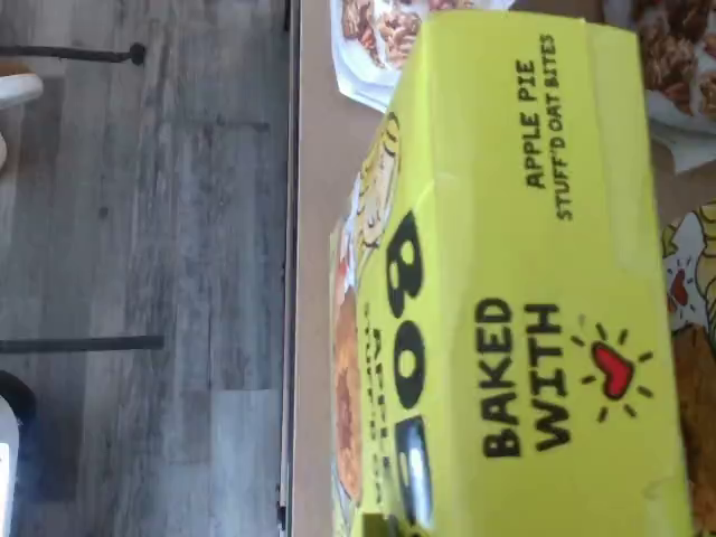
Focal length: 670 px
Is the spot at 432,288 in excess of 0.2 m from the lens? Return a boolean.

false

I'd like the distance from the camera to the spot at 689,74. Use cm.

Looks like 27.7 cm.

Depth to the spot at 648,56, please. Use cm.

I'd estimate 29.5 cm.

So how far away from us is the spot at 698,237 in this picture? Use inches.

The spot at 698,237 sits about 8.9 in away.

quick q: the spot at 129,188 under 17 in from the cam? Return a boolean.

false

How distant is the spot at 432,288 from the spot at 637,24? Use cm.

They're about 23.4 cm apart.

